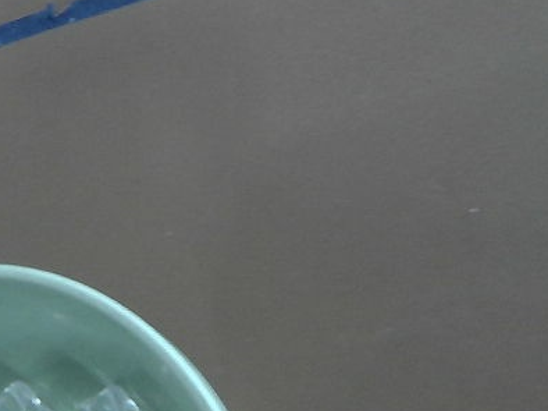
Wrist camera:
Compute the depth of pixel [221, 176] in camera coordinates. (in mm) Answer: 258 millimetres.
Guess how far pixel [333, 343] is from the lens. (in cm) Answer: 24.5 centimetres.
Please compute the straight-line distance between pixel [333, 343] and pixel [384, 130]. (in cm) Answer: 8.3 centimetres.
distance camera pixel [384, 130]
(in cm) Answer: 25.2 centimetres.
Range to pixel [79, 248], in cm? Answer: 26.2 centimetres.
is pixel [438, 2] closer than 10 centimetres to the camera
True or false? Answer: False.
